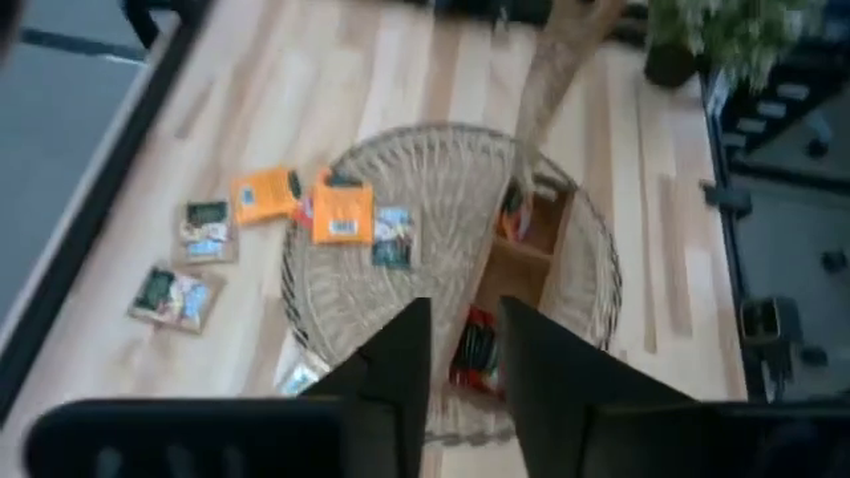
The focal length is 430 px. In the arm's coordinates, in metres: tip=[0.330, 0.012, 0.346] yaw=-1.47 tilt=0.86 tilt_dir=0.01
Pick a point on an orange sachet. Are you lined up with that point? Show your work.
Orange sachet: at (343, 203)
Spot straight below the gripper: (403, 436)
Offset right in the picture ≈ -0.075 m
Offset up in the picture ≈ 0.238 m
Picture right, in the arm's axes = (cos(yaw), sin(yaw)) = (cos(-1.47), sin(-1.47)) = (0.101, -0.995)
Picture up, in the arm's axes = (-sin(yaw), cos(yaw)) = (0.995, 0.101)
Move = offset right × picture right + offset up × picture up = -0.075 × (0.101, -0.995) + 0.238 × (0.995, 0.101) = (0.229, 0.099) m
Goal = tip + move = (0.330, 0.012) + (0.229, 0.099) = (0.559, 0.111) m
Length of the move = √(0.229² + 0.099²) = 0.249 m
Lined up (within 0.02 m)? 0.249 ≥ 0.02, so no
